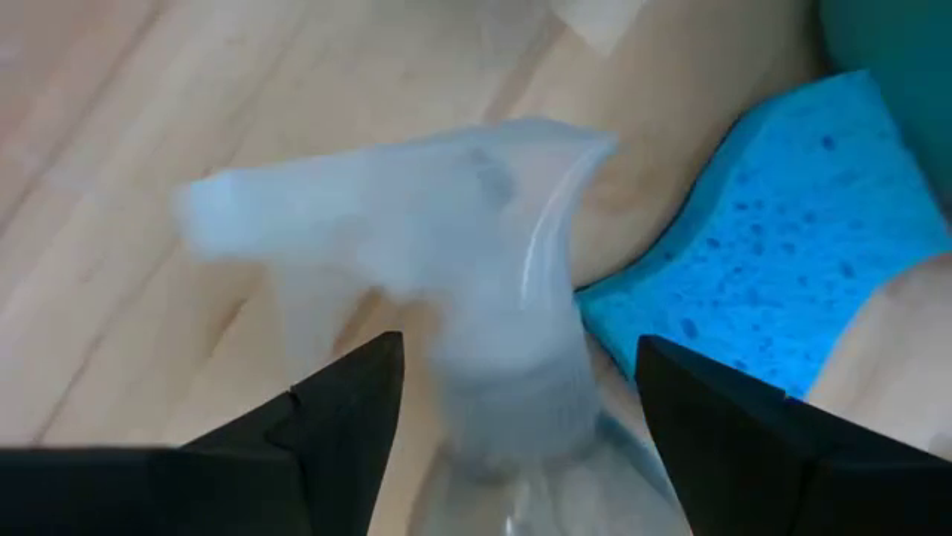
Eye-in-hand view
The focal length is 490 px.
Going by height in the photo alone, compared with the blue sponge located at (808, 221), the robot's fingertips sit lower.
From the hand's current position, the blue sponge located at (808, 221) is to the right.
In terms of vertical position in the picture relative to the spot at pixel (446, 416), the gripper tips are further up.
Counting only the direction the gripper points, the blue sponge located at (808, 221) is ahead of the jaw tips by 1.4 in.
